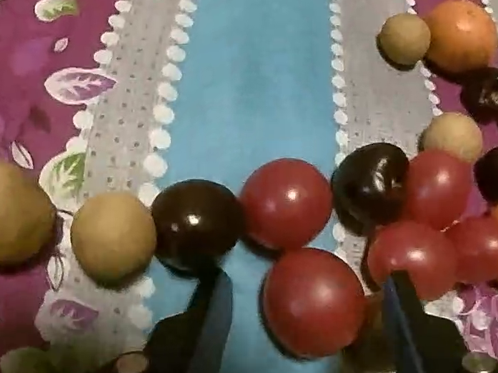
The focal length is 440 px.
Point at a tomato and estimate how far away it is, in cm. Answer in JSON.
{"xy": [311, 299], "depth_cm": 11.1}
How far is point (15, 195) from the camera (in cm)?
8.7
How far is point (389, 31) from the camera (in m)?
0.20
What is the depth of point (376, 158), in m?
0.14
